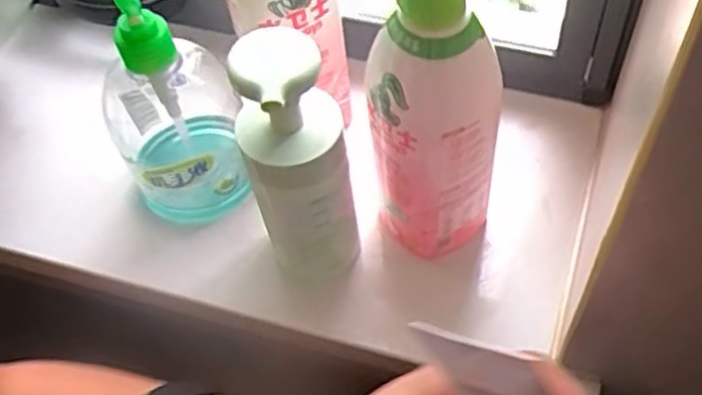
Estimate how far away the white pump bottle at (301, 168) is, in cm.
39.2
